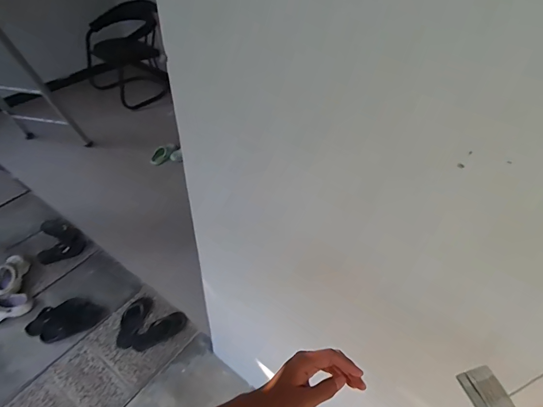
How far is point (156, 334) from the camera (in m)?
1.68
